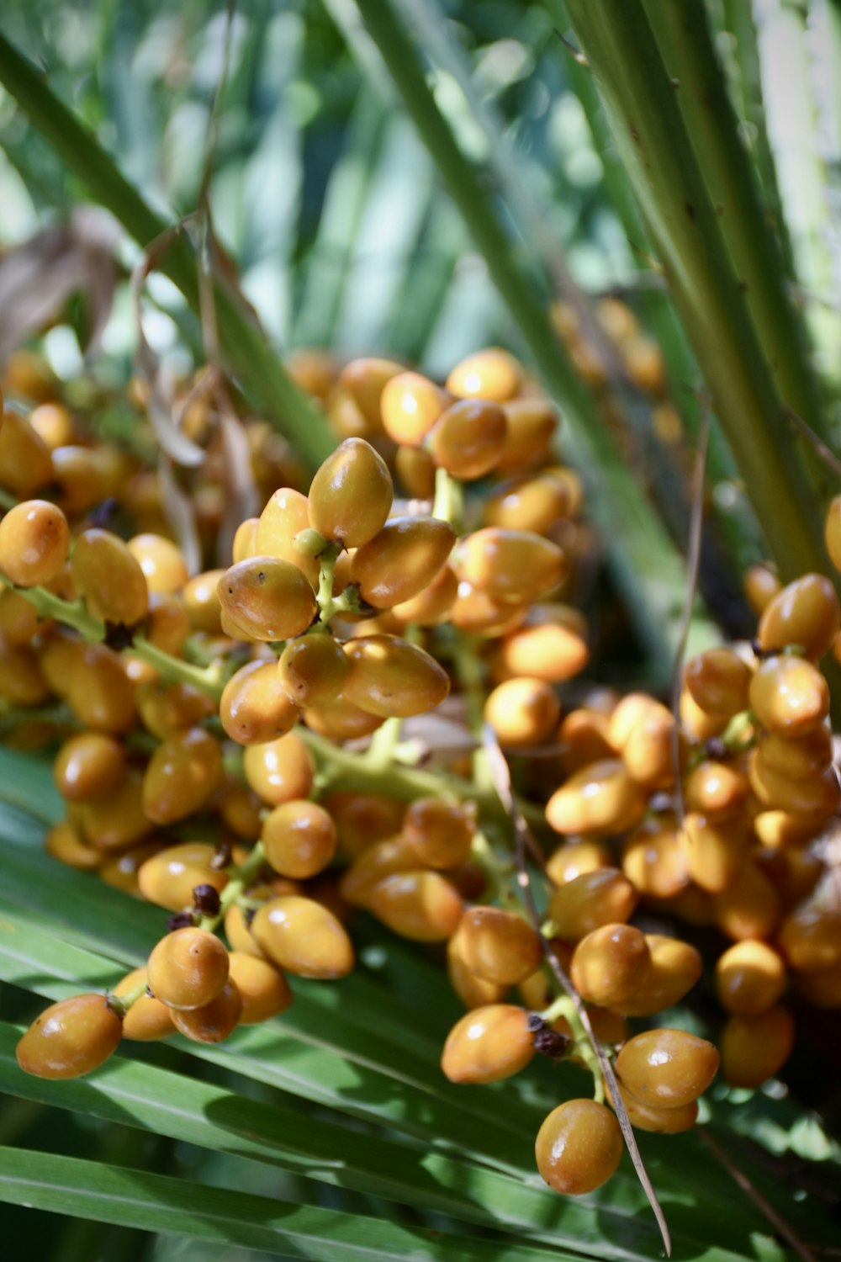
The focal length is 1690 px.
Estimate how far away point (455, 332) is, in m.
0.530
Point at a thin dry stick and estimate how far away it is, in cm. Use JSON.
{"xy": [691, 595], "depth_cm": 31.2}
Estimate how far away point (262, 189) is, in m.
0.540
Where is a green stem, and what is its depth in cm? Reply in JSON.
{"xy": [664, 323], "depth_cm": 44.6}
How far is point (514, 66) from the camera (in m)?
0.562
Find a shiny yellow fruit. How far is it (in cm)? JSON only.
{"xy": [510, 563], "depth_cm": 31.7}
